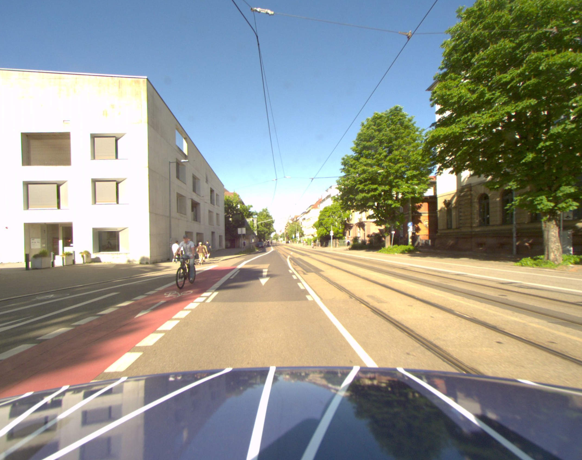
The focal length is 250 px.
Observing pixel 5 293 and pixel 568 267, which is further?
pixel 568 267

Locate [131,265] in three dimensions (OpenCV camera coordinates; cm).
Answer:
(-1153, 252, 1682)

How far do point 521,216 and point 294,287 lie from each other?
69.7ft

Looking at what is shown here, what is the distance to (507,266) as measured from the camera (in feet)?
46.3

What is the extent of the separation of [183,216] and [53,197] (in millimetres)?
9943

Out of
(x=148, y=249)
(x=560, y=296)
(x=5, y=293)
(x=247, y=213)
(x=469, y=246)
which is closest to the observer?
(x=560, y=296)

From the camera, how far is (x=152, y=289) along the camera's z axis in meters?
8.69

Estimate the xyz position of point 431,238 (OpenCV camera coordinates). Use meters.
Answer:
(19.47, 1.26, 36.46)

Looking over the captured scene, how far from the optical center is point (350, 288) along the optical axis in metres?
8.07

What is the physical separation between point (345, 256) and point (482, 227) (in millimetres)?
12577

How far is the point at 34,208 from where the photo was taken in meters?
17.0

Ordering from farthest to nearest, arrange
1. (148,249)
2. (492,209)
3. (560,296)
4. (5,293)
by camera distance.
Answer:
(492,209), (148,249), (5,293), (560,296)

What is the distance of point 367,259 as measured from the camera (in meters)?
19.1

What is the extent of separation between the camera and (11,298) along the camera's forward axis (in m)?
7.30

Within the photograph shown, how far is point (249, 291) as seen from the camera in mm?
8044

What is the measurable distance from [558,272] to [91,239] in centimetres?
2683

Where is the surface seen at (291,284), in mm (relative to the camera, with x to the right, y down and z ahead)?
(-15, 2009, 9130)

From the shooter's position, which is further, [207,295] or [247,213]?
[247,213]

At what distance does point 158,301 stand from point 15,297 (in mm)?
5278

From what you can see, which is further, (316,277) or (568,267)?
(568,267)

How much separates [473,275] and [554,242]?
5.39 metres

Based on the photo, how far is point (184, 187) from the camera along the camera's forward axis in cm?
2498

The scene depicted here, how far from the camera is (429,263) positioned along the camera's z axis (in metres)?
15.8
